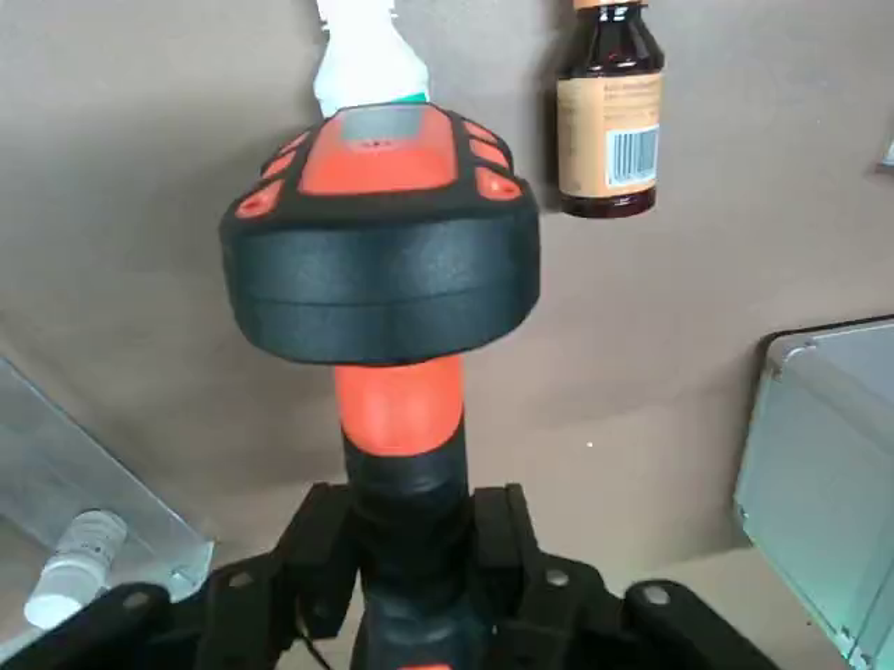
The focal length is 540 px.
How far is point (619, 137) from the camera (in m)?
0.22
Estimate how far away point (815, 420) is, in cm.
29.5
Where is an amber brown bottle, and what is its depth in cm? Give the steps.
Position in the image: (608, 117)
Edge pixels: (556, 109), (660, 109)
Apparent size = 660 - 556 = 104 px
True size: about 4.2 cm
Distance = focal length * true size / apparent size = 540 * 4.2 / 104 = 21.8 cm
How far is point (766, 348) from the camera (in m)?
0.34
